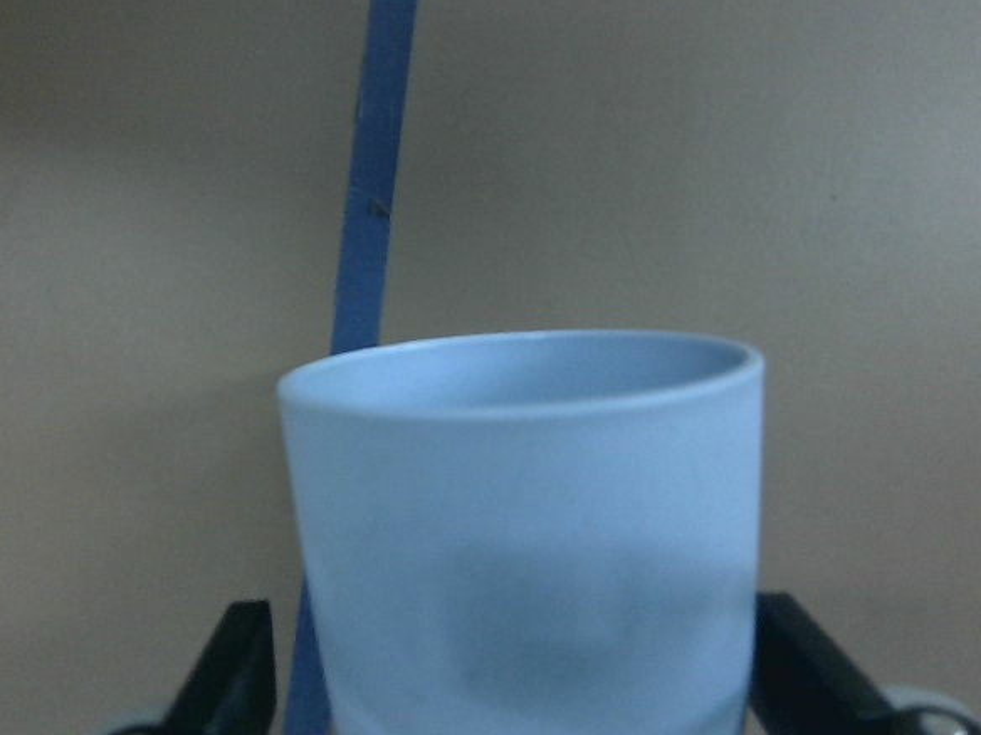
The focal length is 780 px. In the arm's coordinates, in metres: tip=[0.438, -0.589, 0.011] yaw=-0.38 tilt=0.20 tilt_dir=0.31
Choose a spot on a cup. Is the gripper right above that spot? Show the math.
Cup: at (528, 507)
Where the gripper would land: (505, 615)
Offset right in the picture ≈ -0.003 m
Offset up in the picture ≈ 0.028 m
Picture right, in the arm's axes = (cos(yaw), sin(yaw)) = (cos(-0.38), sin(-0.38)) = (0.929, -0.371)
Picture up, in the arm's axes = (-sin(yaw), cos(yaw)) = (0.371, 0.929)
Move = offset right × picture right + offset up × picture up = -0.003 × (0.929, -0.371) + 0.028 × (0.371, 0.929) = (0.008, 0.027) m
New position = tip + move = (0.438, -0.589) + (0.008, 0.027) = (0.446, -0.562) m
Length of the move = √(0.008² + 0.027²) = 0.028 m
Lined up (within 0.02 m)? 0.028 ≥ 0.02, so no
